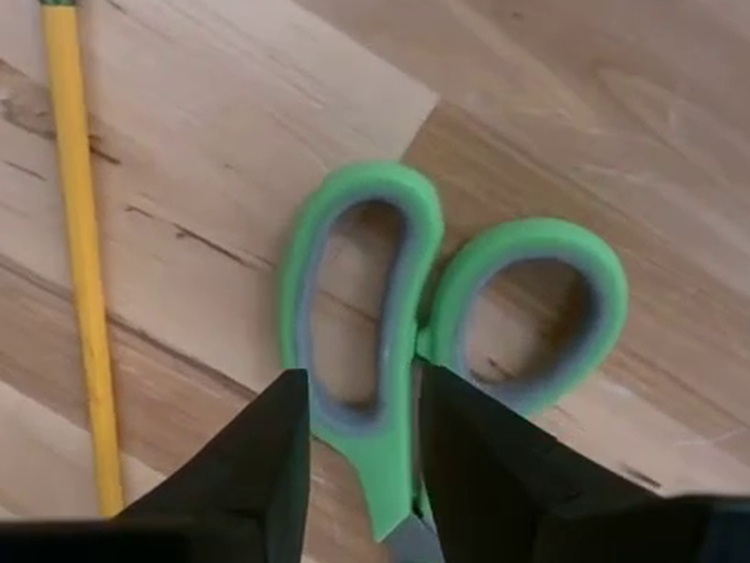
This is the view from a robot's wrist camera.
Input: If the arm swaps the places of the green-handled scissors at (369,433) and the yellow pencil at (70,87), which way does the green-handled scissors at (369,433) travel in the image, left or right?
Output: left
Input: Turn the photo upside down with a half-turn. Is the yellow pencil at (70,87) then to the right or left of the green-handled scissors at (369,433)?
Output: right
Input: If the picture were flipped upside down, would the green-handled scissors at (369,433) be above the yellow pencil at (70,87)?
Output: yes
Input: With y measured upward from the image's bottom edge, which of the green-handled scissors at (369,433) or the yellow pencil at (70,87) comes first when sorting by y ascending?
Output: the green-handled scissors
